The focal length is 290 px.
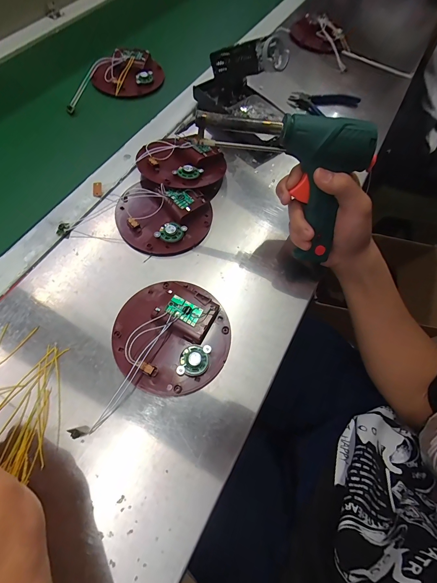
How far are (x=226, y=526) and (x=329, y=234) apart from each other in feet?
1.221

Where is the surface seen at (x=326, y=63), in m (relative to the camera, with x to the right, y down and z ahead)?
(0.226, -0.478, 0.603)

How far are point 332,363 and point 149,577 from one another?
0.386 metres

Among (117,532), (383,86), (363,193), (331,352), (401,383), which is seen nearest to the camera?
(117,532)

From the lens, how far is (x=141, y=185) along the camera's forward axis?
0.413 meters

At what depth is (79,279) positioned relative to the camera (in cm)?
33.1

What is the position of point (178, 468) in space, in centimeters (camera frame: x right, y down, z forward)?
(-3.7, 16.0, 26.0)

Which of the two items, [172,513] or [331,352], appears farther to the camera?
[331,352]

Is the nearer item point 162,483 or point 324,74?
point 162,483

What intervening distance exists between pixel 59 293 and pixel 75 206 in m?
0.125

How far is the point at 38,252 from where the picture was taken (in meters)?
0.344

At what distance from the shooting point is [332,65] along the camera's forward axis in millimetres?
597

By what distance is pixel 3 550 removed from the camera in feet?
0.551

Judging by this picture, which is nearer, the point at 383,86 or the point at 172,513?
the point at 172,513

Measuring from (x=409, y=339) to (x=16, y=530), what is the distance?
1.447ft

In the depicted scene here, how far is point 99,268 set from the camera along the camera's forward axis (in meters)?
0.339

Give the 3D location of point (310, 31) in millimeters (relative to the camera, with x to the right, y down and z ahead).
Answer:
(194, -546, 603)

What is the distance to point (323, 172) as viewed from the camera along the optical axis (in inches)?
10.91

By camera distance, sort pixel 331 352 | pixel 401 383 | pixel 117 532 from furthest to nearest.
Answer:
1. pixel 331 352
2. pixel 401 383
3. pixel 117 532

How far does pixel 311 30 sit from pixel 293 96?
0.218m

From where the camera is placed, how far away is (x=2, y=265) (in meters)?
0.331

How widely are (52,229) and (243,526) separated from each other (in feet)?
1.430

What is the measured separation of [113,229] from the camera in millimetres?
363
